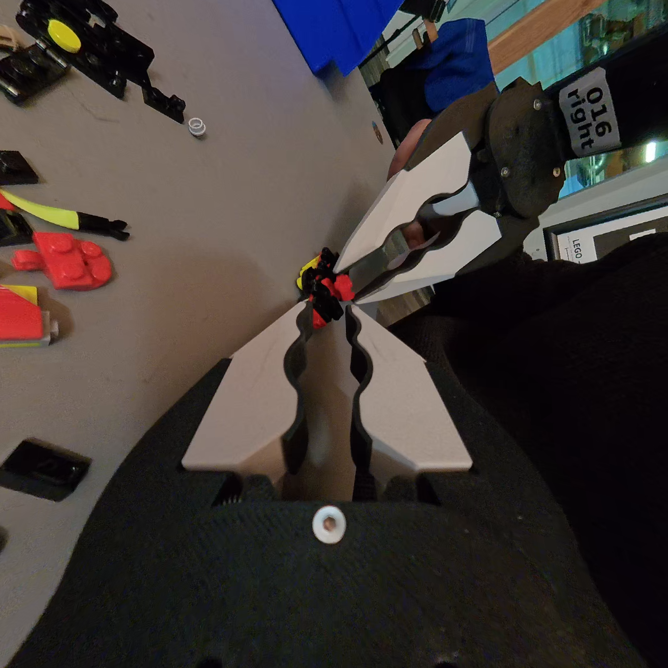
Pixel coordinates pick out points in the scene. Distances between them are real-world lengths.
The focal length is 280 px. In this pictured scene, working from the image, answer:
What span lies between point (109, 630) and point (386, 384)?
2.82 inches

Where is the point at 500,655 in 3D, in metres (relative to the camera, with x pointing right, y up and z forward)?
(0.022, -0.043, 0.037)

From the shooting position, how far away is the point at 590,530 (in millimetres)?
147

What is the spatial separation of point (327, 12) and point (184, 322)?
313mm

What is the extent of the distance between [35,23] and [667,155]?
3577 mm

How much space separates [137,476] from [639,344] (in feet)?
0.907

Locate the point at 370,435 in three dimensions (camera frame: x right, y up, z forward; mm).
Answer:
(9, -26, 71)

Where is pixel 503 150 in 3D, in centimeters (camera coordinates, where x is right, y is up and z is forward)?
(9.6, 10.5, 16.0)

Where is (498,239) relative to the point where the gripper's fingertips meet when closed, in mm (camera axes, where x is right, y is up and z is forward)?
(102, 44, 22)

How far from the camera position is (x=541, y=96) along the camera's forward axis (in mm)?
161

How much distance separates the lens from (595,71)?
0.452 ft

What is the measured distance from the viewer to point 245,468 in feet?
0.209

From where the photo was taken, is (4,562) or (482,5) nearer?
(4,562)

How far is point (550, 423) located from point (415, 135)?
0.691ft

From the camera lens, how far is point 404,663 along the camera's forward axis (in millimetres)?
37

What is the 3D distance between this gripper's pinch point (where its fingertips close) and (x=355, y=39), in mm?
275

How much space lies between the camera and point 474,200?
0.183 meters

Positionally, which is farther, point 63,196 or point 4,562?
point 63,196

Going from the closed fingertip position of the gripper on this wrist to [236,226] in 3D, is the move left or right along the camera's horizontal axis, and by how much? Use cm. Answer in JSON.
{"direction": "left", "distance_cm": 5.1}

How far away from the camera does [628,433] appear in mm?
158

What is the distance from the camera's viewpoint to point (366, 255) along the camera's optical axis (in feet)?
0.503

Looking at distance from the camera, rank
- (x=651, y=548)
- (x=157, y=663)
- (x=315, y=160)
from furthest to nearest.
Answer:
(x=315, y=160) > (x=651, y=548) > (x=157, y=663)

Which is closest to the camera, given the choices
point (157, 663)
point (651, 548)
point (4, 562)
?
point (157, 663)

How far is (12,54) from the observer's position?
84 millimetres

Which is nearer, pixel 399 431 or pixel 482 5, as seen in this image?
pixel 399 431

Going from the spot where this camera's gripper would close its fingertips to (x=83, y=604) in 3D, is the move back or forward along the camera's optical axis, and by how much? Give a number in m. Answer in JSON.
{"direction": "back", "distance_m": 0.108}

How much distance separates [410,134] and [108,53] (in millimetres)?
162
